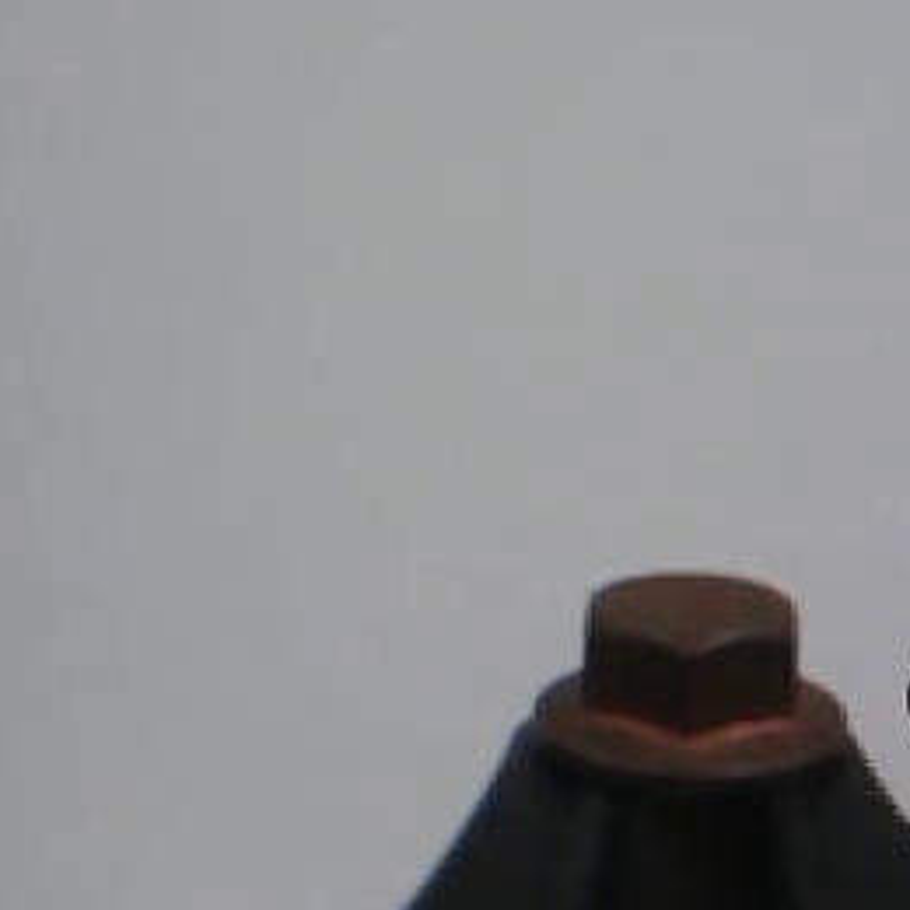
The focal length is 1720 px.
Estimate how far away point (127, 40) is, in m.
0.59
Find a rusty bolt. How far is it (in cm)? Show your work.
Position in the image: (694, 663)
Edges: (582, 652), (796, 652)
Size in pixels = 796 − 582 = 214 px
True size ≈ 1.4 cm
Distance = focal length × true size / size in pixels = 1720 × 1.4 / 214 = 11.3 cm
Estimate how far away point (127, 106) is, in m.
0.59
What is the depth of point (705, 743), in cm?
10.8
